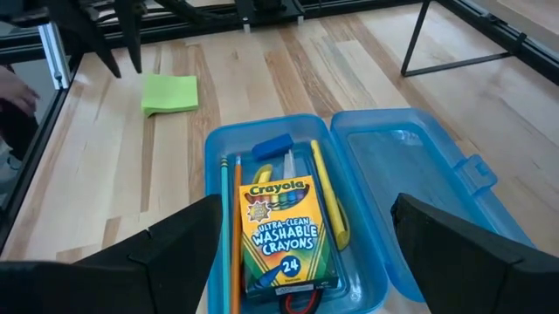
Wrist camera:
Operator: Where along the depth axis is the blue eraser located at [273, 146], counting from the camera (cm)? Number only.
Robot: 34.4
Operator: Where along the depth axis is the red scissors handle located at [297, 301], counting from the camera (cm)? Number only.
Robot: 23.7
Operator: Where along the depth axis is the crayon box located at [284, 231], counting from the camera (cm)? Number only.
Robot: 24.1
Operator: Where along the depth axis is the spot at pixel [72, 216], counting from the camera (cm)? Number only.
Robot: 30.9
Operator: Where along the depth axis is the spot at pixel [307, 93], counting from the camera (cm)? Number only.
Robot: 43.1
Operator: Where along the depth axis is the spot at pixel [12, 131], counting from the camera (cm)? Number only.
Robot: 38.9
